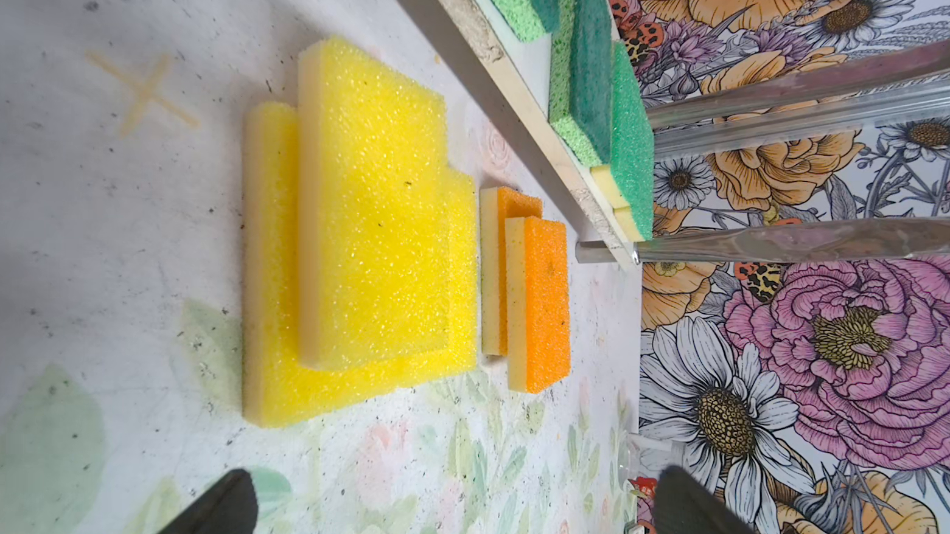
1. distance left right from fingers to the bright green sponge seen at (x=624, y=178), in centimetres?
The lateral move that lines the hand up with the bright green sponge seen at (x=624, y=178) is 14.1 cm right.
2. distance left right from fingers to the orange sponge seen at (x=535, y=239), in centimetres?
The lateral move that lines the hand up with the orange sponge seen at (x=535, y=239) is 5.8 cm right.
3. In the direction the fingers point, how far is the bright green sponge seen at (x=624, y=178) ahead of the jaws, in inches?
Looking down the gripper's axis, the fingertips are behind the bright green sponge seen at (x=624, y=178) by 10.4 in.
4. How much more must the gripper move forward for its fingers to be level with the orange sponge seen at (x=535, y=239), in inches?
The orange sponge seen at (x=535, y=239) lies ahead of the gripper tips, along the gripper axis, by 8.0 in.
